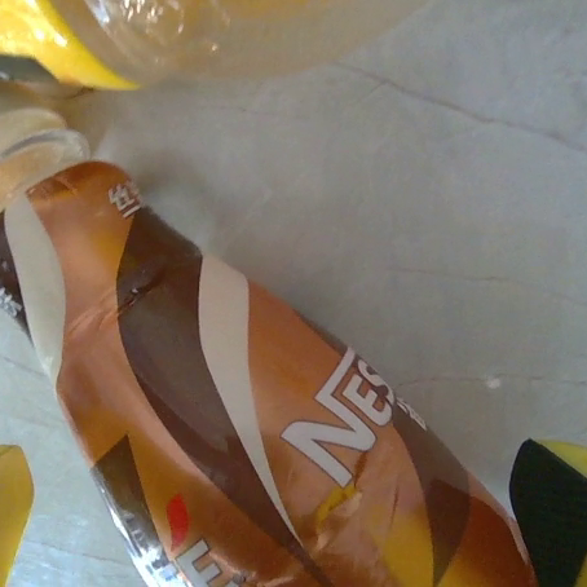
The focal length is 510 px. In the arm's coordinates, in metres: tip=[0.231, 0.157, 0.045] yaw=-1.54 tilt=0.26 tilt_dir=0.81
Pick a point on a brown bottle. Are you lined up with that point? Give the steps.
Brown bottle: pixel (245, 407)
Where the gripper would land: (271, 470)
Error right in the picture ≈ -0.001 m
Error up in the picture ≈ 0.020 m
Picture right, in the arm's axes = (cos(yaw), sin(yaw)) = (cos(-1.54), sin(-1.54)) = (0.031, -1.000)
Picture up, in the arm's axes = (-sin(yaw), cos(yaw)) = (1.000, 0.031)
Move = error right × picture right + error up × picture up = -0.001 × (0.031, -1.000) + 0.020 × (1.000, 0.031) = (0.020, 0.002) m
Target = tip + move = (0.231, 0.157) + (0.020, 0.002) = (0.251, 0.159) m
Length of the move = √(0.020² + 0.002²) = 0.02010 m
Lined up (within 0.02 m)? 0.02010 ≥ 0.02, so no
